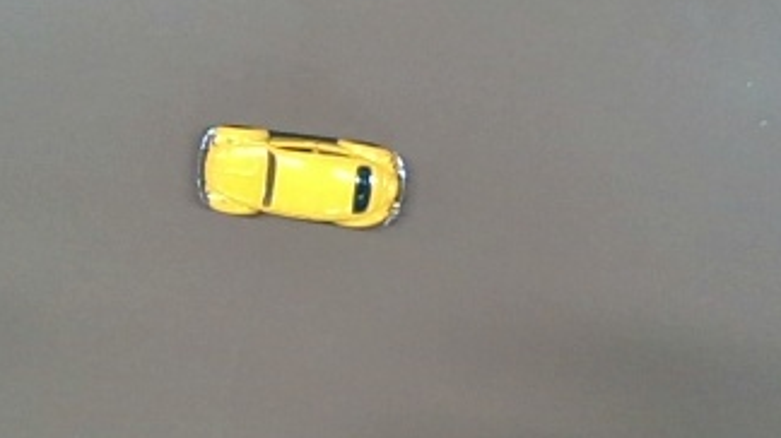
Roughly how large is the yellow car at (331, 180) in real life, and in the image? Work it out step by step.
Physical size ≈ 11.2 cm
Opposite edges: (198, 166), (404, 189)
Size in pixels = √((404 − 198)² + (189 − 166)²) = 207 px
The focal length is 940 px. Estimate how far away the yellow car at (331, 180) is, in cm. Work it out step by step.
Distance = focal length × physical size ÷ size in pixels = 940 × 11.2 ÷ 207 = 50.9 cm
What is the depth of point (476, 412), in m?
0.555
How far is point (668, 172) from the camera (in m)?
0.527
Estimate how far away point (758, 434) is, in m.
0.557
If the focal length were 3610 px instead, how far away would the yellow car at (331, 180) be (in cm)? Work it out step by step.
Distance = focal length × physical size ÷ size in pixels = 3610 × 11.2 ÷ 207 = 195.3 cm
